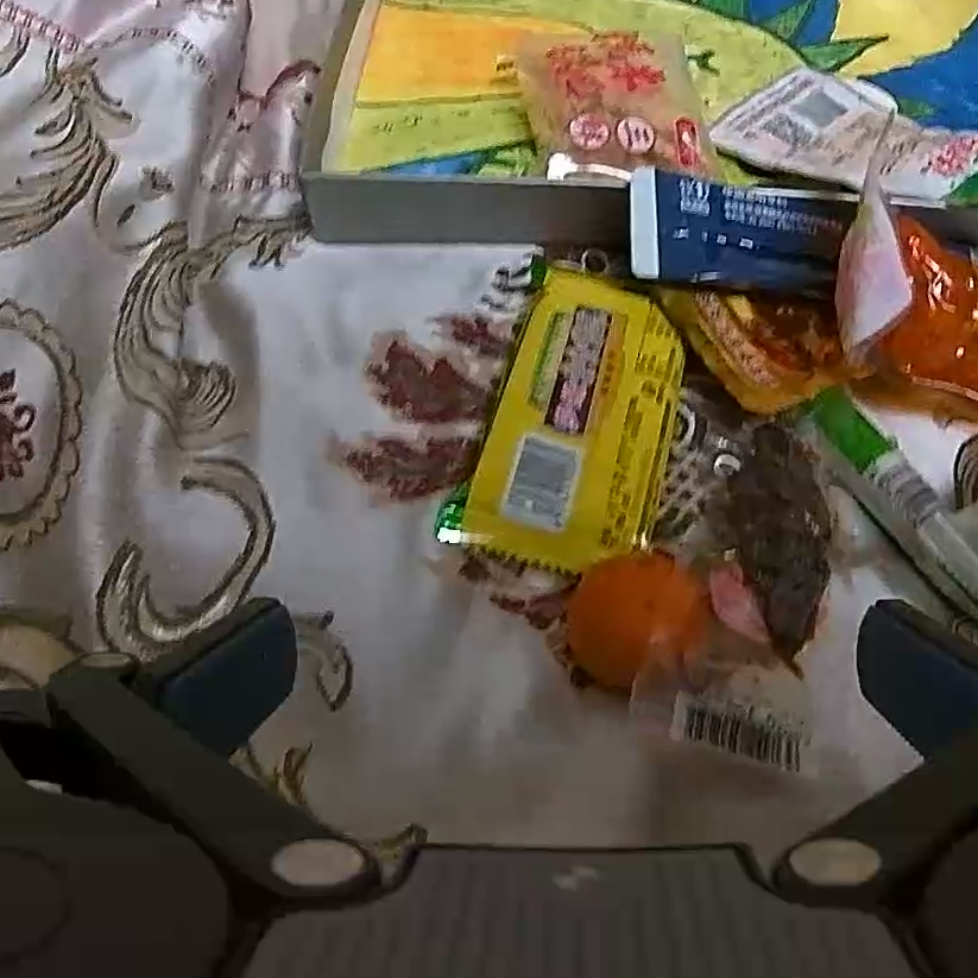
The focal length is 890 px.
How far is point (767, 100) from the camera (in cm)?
38.7
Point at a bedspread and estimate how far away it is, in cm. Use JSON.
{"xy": [0, 365], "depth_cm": 20.1}
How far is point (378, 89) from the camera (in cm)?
37.6
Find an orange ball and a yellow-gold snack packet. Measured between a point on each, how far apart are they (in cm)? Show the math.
Orange ball: at (633, 606), depth: about 19.9 cm
Yellow-gold snack packet: at (568, 478), depth: about 23.4 cm
Gap across the image: about 3.1 cm
Depth gap = 23.4 - 19.9 = 3.5 cm
Distance = sqrt(gap across the image^2 + depth gap^2) = sqrt(3.1^2 + 3.5^2) = 4.7 cm
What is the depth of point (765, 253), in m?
0.287
